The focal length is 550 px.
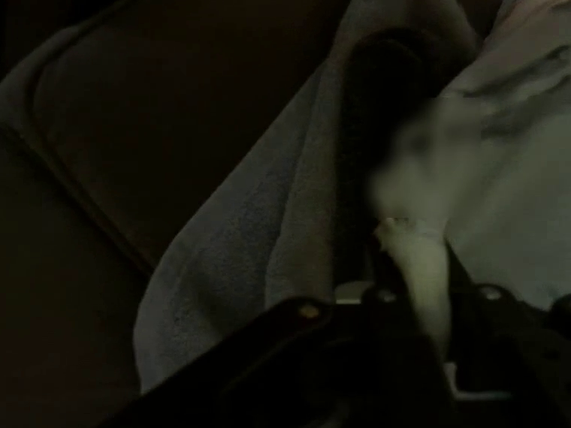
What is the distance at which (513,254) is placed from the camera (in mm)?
165

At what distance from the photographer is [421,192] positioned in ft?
0.556

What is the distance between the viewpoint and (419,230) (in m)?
0.158

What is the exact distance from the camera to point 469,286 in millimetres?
132

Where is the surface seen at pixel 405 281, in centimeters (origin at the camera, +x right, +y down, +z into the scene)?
(3.0, 1.7, 13.7)

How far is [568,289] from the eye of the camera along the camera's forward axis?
161 mm

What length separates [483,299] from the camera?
4.88 inches

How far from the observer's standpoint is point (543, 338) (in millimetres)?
101

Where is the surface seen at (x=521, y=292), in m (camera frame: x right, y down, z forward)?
(0.071, 0.024, 0.163)

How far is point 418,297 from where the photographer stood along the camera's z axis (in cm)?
13.6

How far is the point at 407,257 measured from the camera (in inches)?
5.77
